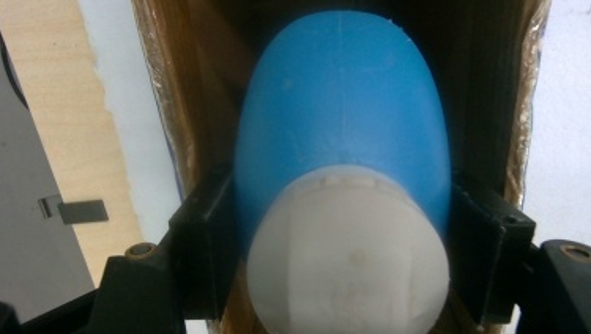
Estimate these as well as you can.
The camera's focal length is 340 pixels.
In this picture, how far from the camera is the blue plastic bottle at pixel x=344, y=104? 7.4 cm.
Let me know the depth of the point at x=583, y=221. 26.2 cm.
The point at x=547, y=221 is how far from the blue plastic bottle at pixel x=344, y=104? 27.4 cm.
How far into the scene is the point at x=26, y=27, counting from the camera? 27.3 cm.
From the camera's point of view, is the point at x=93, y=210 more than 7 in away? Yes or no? Yes.
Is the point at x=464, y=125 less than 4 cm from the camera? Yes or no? No.
